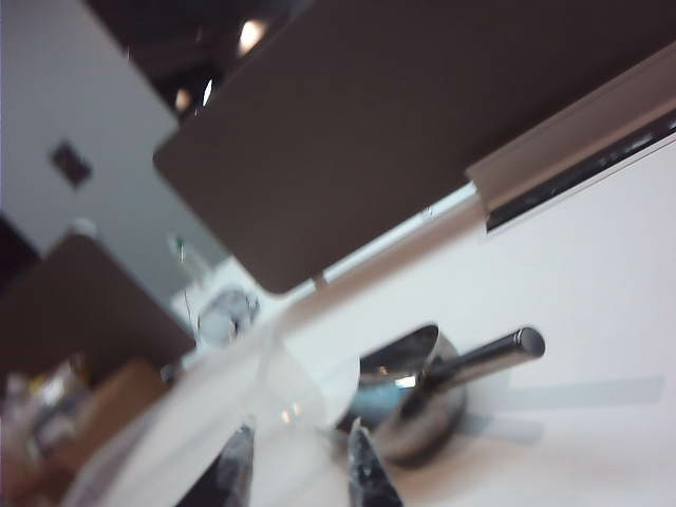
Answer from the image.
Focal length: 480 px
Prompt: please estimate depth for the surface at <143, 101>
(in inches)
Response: around 89.6 inches

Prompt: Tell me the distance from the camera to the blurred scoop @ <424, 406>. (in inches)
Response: around 13.6 inches

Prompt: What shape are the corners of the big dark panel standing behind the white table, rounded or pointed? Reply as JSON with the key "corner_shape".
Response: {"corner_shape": "rounded"}

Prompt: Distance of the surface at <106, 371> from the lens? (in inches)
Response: around 42.9 inches

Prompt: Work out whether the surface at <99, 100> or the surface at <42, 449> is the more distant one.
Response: the surface at <99, 100>

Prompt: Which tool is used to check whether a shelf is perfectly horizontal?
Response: A spirit level

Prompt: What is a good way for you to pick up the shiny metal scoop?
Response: Grip it firmly by its handle and keep it level in case there is something inside.

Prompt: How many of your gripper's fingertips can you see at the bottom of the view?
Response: I can see two of my gripper's fingertips.

